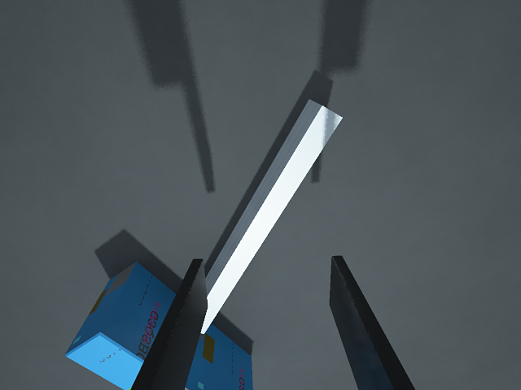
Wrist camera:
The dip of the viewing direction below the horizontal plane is 64 degrees.
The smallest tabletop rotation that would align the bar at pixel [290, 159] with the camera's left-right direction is 61 degrees.
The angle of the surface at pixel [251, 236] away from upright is 90 degrees.
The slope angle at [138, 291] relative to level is 90 degrees.
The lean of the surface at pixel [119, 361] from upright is 90 degrees.
